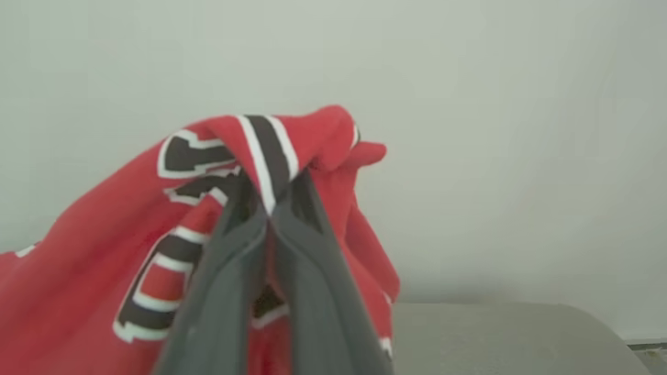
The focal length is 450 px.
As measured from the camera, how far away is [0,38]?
39.8 centimetres

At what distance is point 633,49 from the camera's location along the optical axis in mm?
706

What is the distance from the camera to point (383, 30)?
55.2 centimetres

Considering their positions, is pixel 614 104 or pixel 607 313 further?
pixel 607 313

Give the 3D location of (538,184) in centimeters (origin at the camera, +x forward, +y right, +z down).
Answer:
(80.4, 34.0, -0.6)

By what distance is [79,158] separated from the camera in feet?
1.624

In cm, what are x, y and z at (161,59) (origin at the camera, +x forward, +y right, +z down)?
(47.3, -19.2, -14.5)

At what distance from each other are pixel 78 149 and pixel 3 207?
0.122 m

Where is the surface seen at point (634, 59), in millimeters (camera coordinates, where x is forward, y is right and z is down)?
(718, 451, -195)

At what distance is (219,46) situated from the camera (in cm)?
49.1

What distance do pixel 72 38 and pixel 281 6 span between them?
232 mm

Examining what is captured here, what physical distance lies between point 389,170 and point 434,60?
0.550 ft

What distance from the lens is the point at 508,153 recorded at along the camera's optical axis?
0.739 m

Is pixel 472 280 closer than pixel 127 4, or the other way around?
pixel 127 4

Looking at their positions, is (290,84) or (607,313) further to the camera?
(607,313)

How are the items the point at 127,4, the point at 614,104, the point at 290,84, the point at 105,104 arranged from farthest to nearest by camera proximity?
the point at 614,104 → the point at 290,84 → the point at 105,104 → the point at 127,4

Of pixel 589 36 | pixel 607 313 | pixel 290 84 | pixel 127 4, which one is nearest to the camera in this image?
pixel 127 4

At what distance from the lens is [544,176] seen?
79.7 cm

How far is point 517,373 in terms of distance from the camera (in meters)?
0.644

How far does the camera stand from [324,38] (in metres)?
0.531

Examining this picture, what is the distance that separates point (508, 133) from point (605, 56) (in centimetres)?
17.5

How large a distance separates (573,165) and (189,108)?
644mm
